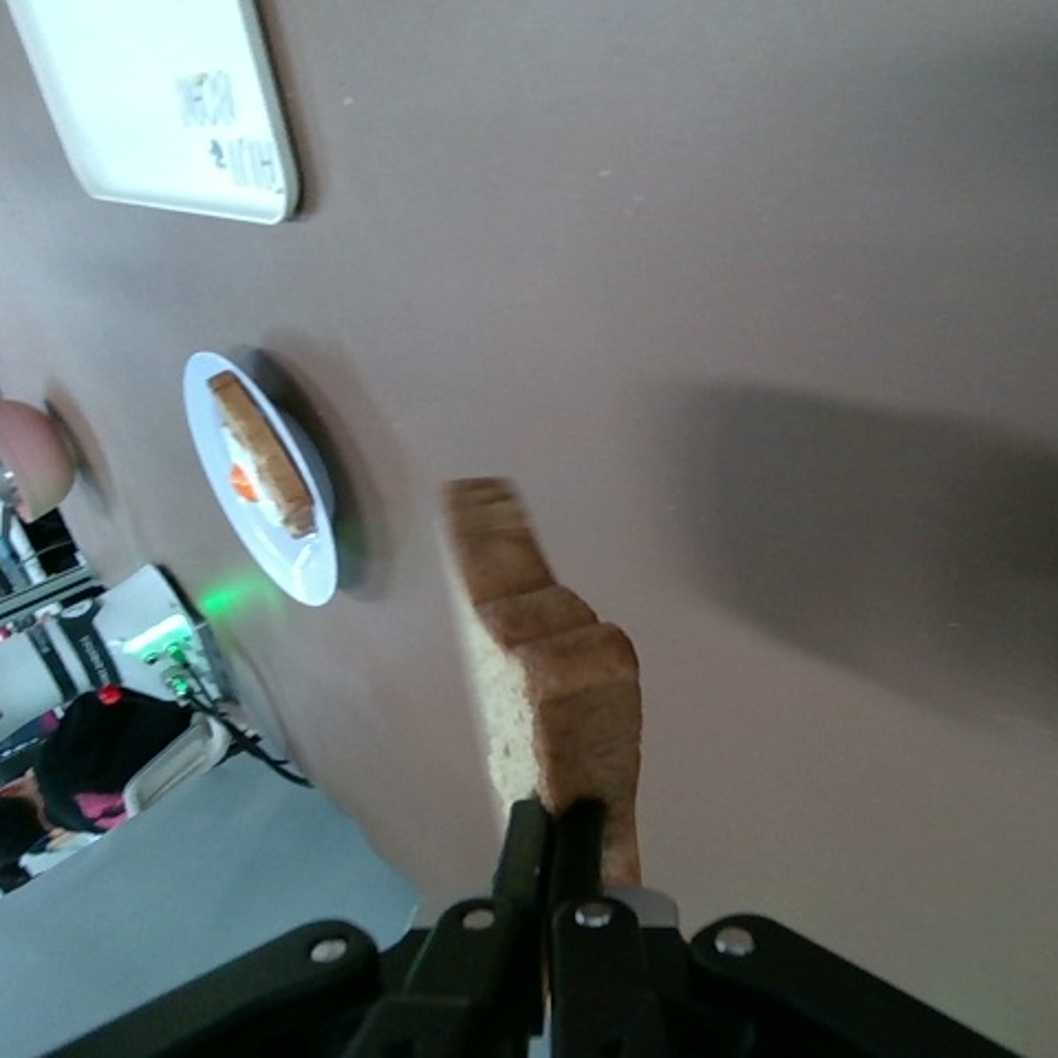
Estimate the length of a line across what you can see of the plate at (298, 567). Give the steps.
Physical size: about 20.7 cm
Edge pixels: (205, 353), (327, 597)
Size in the image = sqrt((327 - 205)^2 + (597 - 353)^2) = 273 px
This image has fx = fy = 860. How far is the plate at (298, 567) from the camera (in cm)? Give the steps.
Depth = focal length * physical size / size in the image = 860 * 20.7 / 273 = 65.2 cm
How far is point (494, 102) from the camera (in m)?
0.363
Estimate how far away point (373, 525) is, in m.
0.636
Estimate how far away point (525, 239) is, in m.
0.387
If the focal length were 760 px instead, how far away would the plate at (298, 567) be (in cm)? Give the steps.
Depth = focal length * physical size / size in the image = 760 * 20.7 / 273 = 57.6 cm
